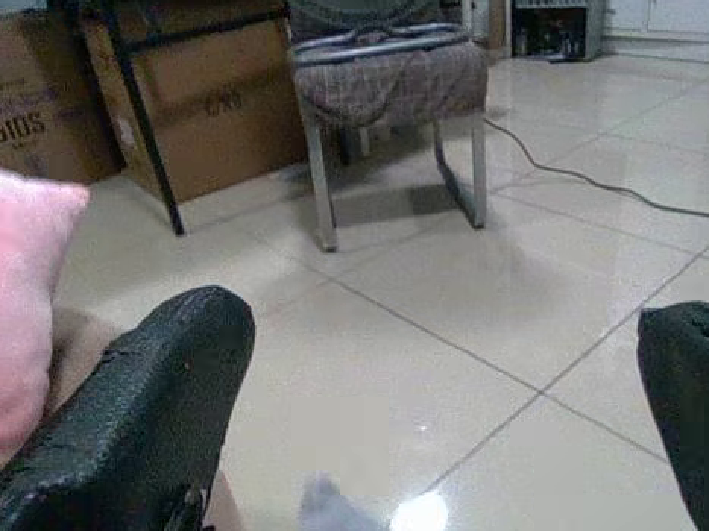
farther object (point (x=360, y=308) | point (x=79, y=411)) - Point (x=360, y=308).
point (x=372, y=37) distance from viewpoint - 1.44 m.
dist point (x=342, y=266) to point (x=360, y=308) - 0.18 m.
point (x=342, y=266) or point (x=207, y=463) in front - Point (x=207, y=463).
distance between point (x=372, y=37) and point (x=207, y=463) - 1.46 m.
